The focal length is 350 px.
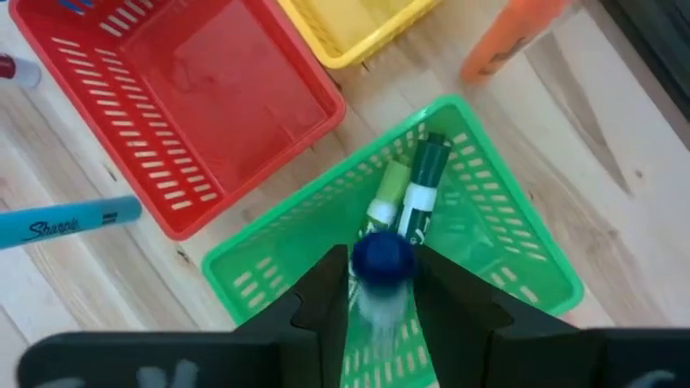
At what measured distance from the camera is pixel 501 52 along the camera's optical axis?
0.495ft

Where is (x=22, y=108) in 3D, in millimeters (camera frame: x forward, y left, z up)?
(246, 231, 62)

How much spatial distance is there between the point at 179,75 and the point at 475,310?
23.3cm

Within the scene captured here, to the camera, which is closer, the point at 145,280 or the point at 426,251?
the point at 426,251

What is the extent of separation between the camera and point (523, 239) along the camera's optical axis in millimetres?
175

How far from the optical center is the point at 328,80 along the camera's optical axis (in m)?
0.160

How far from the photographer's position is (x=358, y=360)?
7.62 inches

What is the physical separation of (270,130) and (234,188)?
0.044 meters

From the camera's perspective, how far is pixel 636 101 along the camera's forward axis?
0.198m

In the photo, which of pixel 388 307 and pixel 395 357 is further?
pixel 395 357

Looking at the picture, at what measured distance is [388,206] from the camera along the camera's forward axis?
0.662ft

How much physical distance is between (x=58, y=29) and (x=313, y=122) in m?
0.148

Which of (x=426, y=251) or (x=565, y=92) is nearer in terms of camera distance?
(x=426, y=251)

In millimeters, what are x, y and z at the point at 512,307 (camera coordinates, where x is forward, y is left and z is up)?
(66, -31, -21)

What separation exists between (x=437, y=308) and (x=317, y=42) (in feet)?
0.425

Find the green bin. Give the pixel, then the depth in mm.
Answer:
(518,274), 190 mm

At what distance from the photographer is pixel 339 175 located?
0.539 feet

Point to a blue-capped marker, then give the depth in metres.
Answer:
(380, 268), 0.091 metres

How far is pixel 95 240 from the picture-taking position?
0.815ft
